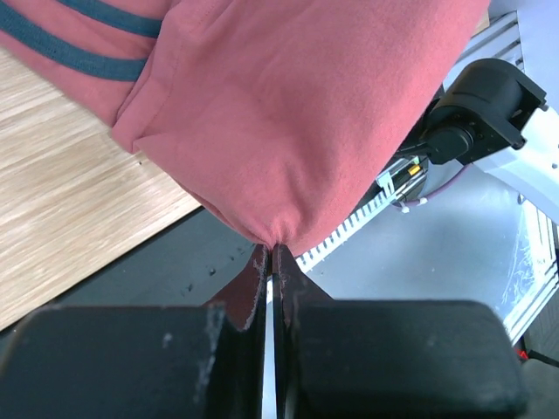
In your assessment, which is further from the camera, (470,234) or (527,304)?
(527,304)

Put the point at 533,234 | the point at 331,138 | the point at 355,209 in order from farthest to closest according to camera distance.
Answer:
the point at 533,234 → the point at 355,209 → the point at 331,138

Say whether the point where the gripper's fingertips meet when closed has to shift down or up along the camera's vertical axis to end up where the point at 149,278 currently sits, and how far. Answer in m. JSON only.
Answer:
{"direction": "down", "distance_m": 0.041}

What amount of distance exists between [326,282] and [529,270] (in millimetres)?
501

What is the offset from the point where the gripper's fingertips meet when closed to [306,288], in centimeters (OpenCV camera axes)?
(1.0, 0.3, -5.4)

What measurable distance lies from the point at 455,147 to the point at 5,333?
0.346m

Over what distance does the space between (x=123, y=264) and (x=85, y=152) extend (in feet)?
0.315

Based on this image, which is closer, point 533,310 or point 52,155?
point 52,155

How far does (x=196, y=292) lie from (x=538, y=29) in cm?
61.6

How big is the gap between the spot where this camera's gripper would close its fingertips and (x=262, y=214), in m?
0.018

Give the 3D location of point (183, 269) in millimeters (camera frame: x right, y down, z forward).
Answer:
(-89, 53, 316)

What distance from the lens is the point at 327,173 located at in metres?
0.159

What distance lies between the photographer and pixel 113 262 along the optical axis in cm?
28.8

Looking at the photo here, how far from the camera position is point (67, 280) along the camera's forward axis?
0.272 m

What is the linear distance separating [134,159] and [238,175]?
0.156m

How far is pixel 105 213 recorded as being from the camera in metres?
0.279

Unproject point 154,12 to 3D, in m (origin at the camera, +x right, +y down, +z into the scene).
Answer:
(-0.101, -0.160, 0.272)

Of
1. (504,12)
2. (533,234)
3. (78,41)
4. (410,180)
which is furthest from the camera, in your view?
(533,234)

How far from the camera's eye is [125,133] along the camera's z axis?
26.2 centimetres

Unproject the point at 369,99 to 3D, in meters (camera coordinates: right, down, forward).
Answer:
(0.043, -0.053, 0.164)

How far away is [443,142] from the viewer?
0.319 m

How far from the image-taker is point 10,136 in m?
0.240

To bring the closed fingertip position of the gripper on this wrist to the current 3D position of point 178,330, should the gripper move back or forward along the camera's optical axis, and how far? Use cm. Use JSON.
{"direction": "back", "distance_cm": 11.7}

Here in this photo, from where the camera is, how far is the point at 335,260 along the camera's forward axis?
41.1cm

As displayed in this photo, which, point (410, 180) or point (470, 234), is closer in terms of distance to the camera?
point (410, 180)

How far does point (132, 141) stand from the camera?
0.865ft

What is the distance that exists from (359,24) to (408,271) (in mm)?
379
